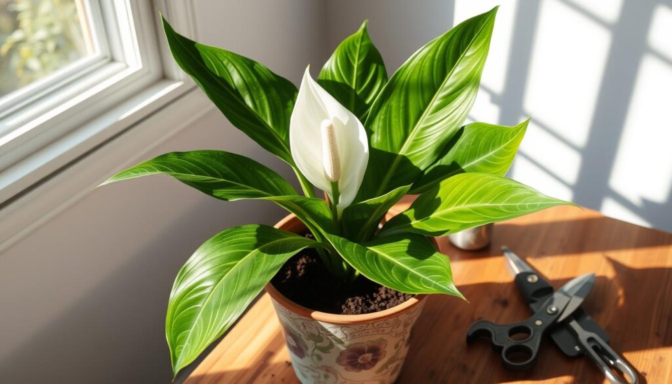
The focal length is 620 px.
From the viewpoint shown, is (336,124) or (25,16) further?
(25,16)

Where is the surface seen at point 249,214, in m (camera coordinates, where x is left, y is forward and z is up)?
(0.17, 1.24, -0.05)

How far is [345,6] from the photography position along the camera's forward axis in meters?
1.33

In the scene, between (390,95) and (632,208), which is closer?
(390,95)

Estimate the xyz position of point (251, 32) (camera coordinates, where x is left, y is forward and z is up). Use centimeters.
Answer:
(15, 111, 28)

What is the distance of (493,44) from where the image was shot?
1.24 meters

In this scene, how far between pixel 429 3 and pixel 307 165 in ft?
2.51

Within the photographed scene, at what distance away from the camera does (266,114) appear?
2.20ft

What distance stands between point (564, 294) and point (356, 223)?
34 centimetres

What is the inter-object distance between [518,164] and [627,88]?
0.29 metres

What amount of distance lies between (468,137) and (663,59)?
2.10ft

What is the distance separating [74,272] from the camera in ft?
2.83

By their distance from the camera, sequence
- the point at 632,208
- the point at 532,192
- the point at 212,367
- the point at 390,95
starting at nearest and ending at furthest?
the point at 532,192 → the point at 390,95 → the point at 212,367 → the point at 632,208

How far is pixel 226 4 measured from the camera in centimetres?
102

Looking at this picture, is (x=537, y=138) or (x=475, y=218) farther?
(x=537, y=138)

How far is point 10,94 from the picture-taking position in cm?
84

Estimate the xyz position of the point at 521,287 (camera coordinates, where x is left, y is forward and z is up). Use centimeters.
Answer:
(-26, 86, -13)

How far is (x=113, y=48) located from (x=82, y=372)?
1.61ft

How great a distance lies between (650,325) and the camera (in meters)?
0.83

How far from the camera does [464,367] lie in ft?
2.57

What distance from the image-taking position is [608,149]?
1.25 meters

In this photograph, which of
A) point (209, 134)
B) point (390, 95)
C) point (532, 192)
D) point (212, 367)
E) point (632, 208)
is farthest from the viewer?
point (632, 208)

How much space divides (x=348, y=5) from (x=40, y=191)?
31.2 inches
